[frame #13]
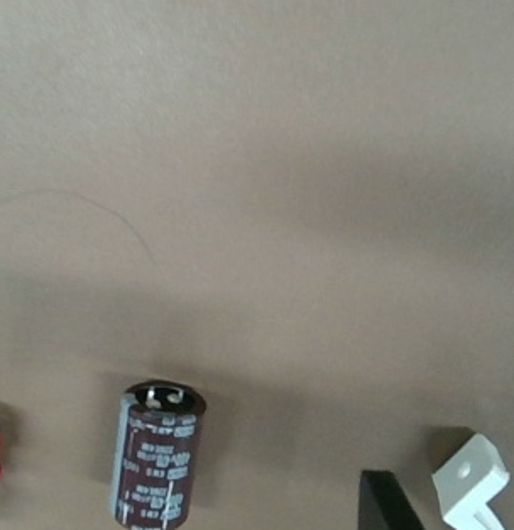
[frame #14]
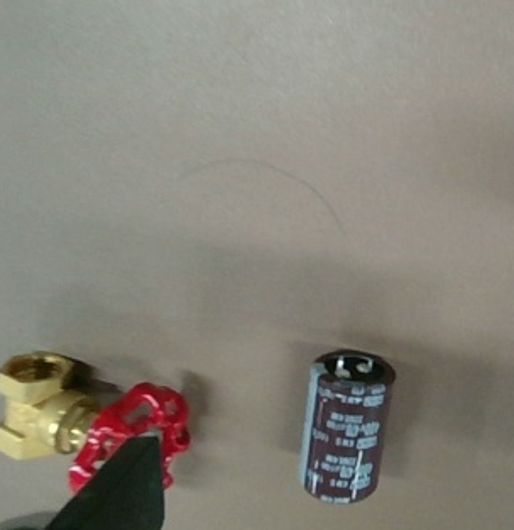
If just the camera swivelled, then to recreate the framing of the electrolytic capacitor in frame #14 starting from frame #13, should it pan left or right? Left
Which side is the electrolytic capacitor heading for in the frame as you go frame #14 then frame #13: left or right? Left
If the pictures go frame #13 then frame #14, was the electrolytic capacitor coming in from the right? No
